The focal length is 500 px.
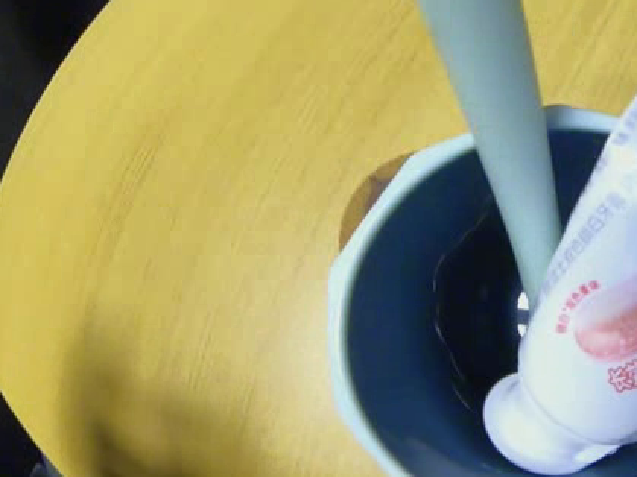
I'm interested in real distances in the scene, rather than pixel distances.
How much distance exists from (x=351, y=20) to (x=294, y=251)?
14.8 centimetres

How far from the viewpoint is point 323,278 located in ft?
0.710

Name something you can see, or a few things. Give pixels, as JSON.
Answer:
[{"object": "cup", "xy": [437, 388]}]

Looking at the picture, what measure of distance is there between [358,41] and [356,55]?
11 millimetres

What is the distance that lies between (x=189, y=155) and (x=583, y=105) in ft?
0.726

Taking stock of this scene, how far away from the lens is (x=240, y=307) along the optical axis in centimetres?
23.8

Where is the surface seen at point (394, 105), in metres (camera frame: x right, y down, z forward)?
(0.033, -0.071, 0.223)

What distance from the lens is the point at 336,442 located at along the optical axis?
0.647 ft

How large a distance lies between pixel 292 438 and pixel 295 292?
0.075 meters

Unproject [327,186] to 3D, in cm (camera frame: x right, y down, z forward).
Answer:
(0.4, -2.7, 22.8)

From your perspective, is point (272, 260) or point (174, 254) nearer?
point (272, 260)

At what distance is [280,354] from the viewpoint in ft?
0.722

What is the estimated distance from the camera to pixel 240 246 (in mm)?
246

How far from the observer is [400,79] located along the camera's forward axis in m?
0.226

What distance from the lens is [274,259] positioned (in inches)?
9.18

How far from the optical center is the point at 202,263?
0.848 feet

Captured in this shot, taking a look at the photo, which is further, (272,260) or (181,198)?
(181,198)
